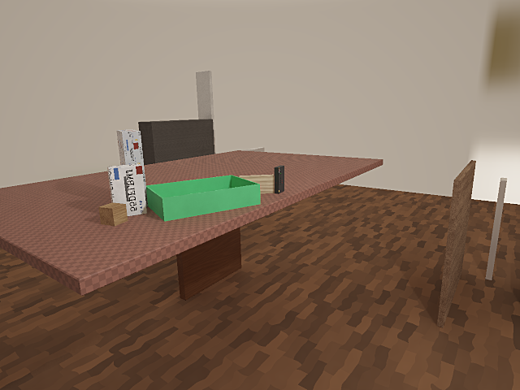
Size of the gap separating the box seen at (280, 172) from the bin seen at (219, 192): 10 cm
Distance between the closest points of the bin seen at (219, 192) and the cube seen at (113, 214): 7 cm
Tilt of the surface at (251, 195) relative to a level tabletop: 90°
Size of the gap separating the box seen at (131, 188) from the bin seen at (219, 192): 2 cm
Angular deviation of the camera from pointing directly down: 76°
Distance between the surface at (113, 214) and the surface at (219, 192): 26 cm
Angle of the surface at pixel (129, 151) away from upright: 0°
